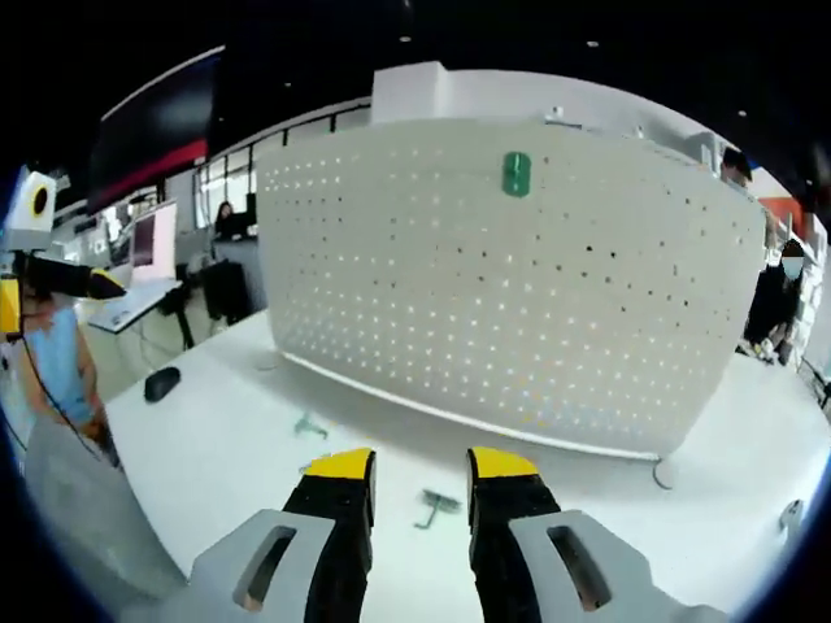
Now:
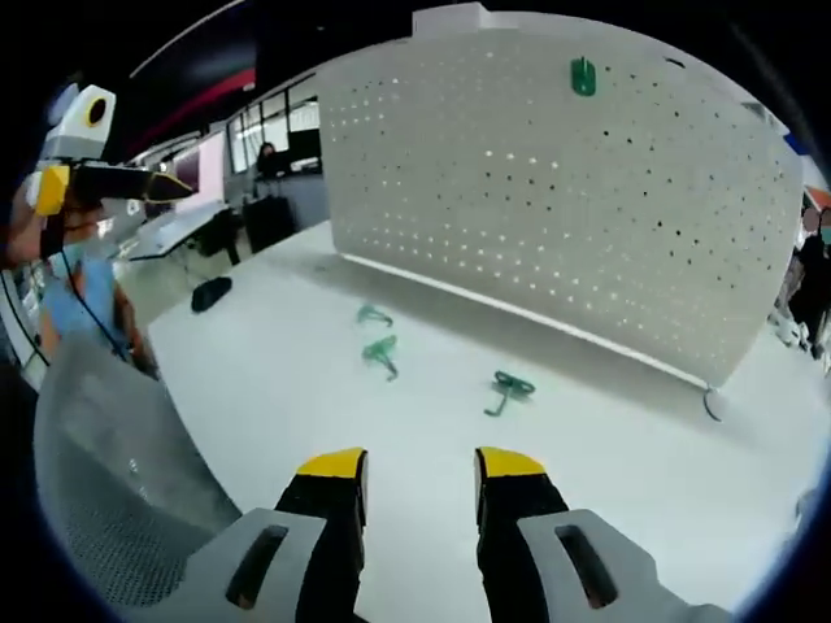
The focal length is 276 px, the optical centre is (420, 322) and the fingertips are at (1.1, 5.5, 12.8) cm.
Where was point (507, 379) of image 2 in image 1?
[434, 494]
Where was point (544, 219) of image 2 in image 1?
[484, 322]
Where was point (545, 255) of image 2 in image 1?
[493, 353]
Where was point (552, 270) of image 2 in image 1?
[501, 368]
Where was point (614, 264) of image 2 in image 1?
[563, 352]
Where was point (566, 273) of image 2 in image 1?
[514, 369]
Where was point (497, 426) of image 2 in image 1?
[426, 538]
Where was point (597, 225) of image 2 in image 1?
[541, 321]
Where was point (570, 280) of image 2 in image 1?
[518, 377]
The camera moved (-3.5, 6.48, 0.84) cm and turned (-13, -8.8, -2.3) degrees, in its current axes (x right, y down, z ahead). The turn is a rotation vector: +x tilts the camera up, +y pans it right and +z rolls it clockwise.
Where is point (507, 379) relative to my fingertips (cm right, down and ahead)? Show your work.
In image 1: (434, 494)
Lens distortion: too large to triangulate
Estimated depth ≈ 25.7 cm
Right of the camera ≈ 8.5 cm
Down from the camera ≈ 5.6 cm
Offset = (right, down, depth) - fingertips = (8.5, 5.6, 25.7) - (1.1, 5.5, 12.8) = (7.4, 0.1, 12.9) cm
Between the fingers? no
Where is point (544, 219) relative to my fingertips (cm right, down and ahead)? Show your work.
In image 1: (484, 322)
Lens distortion: too large to triangulate
Estimated depth ≈ 27.3 cm
Right of the camera ≈ 14.0 cm
Down from the camera ≈ -11.5 cm
Offset = (right, down, depth) - fingertips = (14.0, -11.5, 27.3) - (1.1, 5.5, 12.8) = (12.9, -17.0, 14.5) cm
Between the fingers? no
